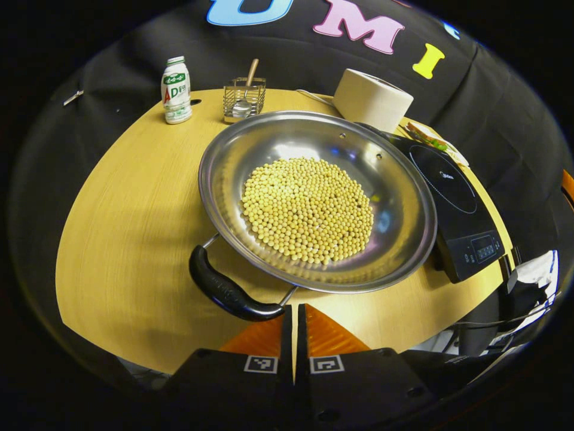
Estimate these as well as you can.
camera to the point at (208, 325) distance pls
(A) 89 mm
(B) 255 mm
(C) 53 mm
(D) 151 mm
D
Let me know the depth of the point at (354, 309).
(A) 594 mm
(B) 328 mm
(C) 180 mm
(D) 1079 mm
C
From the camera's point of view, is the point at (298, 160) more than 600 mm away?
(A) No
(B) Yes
A
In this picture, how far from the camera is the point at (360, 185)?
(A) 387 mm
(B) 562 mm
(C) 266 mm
C
